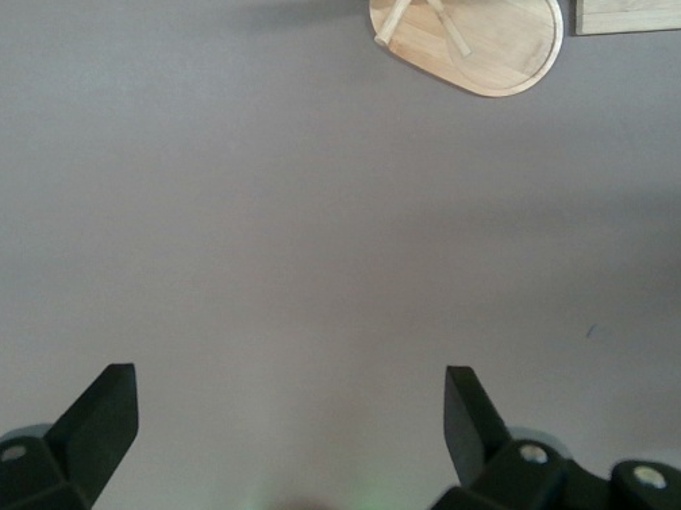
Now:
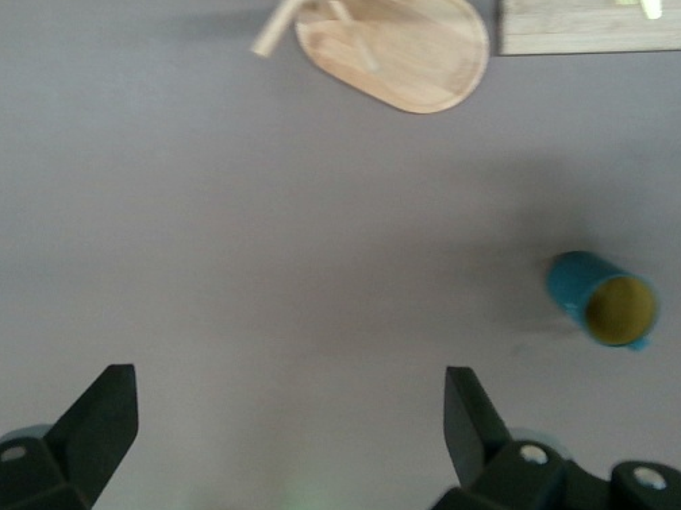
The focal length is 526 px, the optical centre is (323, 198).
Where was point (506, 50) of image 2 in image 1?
[582, 30]
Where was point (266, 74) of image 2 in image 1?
[338, 62]
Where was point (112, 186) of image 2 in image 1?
[184, 180]
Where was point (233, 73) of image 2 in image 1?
[304, 62]
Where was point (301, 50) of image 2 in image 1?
[374, 36]
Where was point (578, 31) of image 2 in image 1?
[657, 8]
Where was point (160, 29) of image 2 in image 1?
[229, 19]
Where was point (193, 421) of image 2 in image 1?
[267, 411]
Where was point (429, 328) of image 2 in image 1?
[502, 312]
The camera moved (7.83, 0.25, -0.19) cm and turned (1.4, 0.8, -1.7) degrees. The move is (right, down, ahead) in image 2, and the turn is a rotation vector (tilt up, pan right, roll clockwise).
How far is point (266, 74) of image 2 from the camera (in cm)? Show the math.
Same point in image 1: (338, 62)
Lens distortion: small
Corrected for the turn = (338, 62) rotated by (-1.4, -0.8, 1.7) degrees = (334, 76)
Parallax in x = 334 - 266 = 68 px
Pixels from centre = 334 - 323 = 11 px
Depth = (focal length * move right - pixels from centre * move ahead) / parallax = (526 * 7.83 - 11 * (-0.19)) / 68 = (4118.58 - (-2.09)) / 68 = 4120.67 / 68 = 60.6 cm
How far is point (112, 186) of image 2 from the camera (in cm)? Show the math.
Same point in image 1: (184, 180)
Lens distortion: small
Corrected for the turn = (184, 180) rotated by (-1.4, -0.8, 1.7) degrees = (177, 189)
Parallax in x = 177 - 112 = 65 px
Pixels from centre = 177 - 323 = -146 px
Depth = (focal length * move right - pixels from centre * move ahead) / parallax = (526 * 7.83 - (-146) * (-0.19)) / 65 = (4118.58 - 27.74) / 65 = 4090.84 / 65 = 62.9 cm
